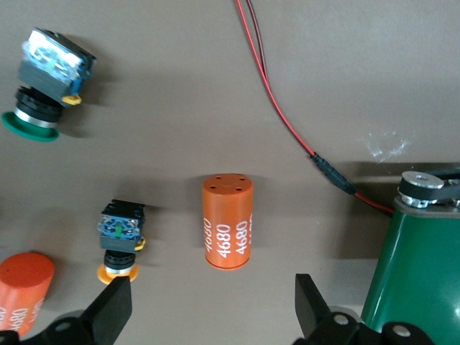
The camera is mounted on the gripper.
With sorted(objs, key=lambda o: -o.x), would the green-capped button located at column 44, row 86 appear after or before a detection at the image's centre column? after
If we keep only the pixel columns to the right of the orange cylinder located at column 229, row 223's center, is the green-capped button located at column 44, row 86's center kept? no
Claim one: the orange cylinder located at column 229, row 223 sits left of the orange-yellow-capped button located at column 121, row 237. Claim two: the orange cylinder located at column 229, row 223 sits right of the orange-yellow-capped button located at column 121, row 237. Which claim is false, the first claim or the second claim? the first claim
